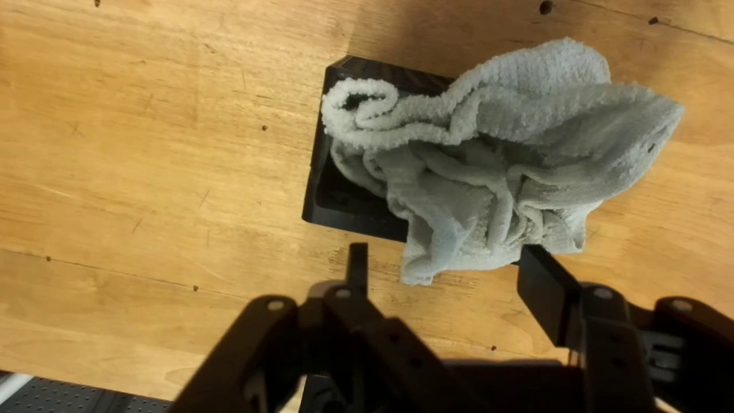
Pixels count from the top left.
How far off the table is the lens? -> It's 13.1 inches up.
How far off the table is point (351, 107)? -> It's 5.2 inches up.
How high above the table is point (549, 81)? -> It's 5.6 inches up.
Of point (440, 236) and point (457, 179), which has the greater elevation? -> It's point (440, 236).
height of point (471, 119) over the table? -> It's 6.0 inches up.
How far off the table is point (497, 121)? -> It's 5.9 inches up.
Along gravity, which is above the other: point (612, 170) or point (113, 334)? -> It's point (612, 170).
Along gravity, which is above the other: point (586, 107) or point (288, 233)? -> Point (586, 107) is higher.
